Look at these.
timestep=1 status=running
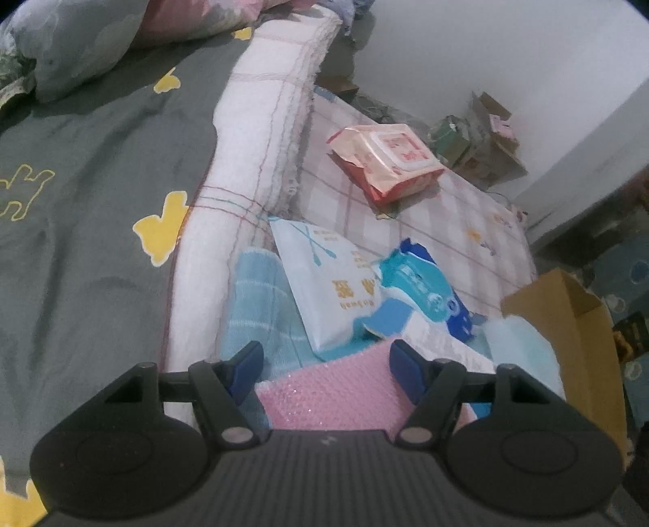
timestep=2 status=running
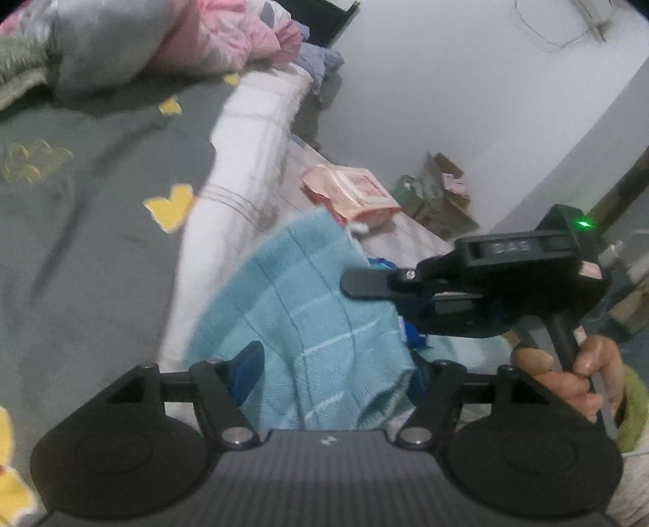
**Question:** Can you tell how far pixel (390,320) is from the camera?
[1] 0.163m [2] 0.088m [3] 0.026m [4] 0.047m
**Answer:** 1

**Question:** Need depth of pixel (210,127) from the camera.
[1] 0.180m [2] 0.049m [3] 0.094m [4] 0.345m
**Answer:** 4

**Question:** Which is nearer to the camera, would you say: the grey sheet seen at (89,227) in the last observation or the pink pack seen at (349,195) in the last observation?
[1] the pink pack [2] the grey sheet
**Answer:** 2

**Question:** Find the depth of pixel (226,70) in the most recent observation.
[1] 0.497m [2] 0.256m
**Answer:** 1

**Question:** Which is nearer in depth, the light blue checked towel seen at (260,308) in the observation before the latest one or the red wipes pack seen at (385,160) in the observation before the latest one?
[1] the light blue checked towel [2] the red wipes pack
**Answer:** 1

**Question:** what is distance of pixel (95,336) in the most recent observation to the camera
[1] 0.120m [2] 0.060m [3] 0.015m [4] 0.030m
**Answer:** 1

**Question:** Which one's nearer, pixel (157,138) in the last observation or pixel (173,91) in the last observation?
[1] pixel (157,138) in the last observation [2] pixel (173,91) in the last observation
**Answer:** 1

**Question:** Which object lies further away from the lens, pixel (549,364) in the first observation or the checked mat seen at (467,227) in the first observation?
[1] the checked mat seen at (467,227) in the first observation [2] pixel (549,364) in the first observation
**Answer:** 1

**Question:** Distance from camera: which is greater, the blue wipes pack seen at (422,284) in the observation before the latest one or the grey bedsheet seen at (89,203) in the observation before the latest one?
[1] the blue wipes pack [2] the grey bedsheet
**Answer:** 1

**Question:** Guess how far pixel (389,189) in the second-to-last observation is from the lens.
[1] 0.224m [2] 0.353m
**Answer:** 2

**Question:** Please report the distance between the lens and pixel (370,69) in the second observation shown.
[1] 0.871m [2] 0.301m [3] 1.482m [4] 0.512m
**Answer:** 3

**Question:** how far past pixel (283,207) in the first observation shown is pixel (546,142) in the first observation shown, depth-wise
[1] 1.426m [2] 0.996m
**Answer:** 2

